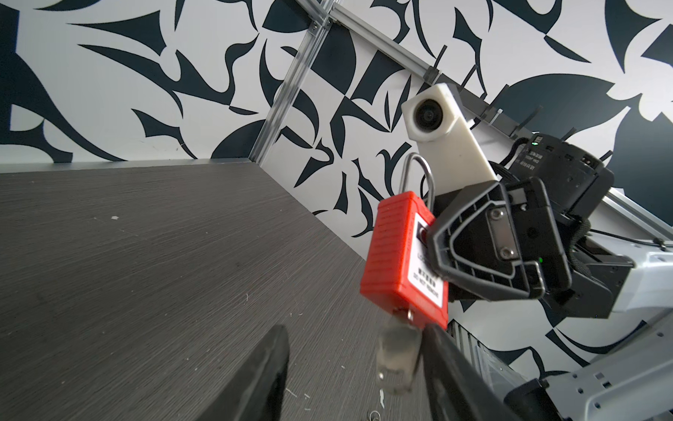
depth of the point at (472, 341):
64 cm
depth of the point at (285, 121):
76 cm
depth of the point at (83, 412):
23 cm
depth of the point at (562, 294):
21 cm
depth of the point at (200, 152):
63 cm
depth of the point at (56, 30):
33 cm
